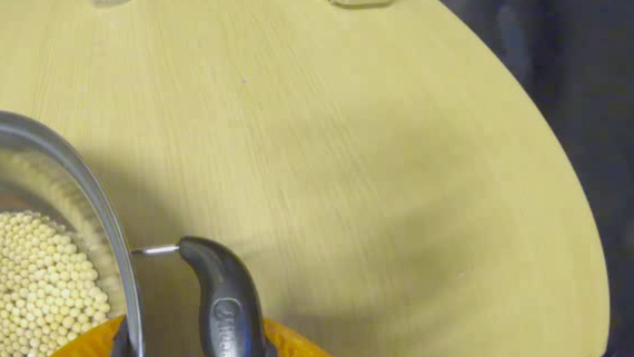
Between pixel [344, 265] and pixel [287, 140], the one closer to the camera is pixel [344, 265].
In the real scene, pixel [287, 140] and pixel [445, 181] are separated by 12 centimetres, point to point.
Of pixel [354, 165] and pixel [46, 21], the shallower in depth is pixel [354, 165].
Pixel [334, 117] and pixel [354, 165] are 5 centimetres apart.
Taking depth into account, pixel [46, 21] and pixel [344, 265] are 44 centimetres apart.
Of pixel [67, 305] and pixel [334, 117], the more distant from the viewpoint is pixel [334, 117].
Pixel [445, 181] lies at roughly 25 centimetres from the camera.
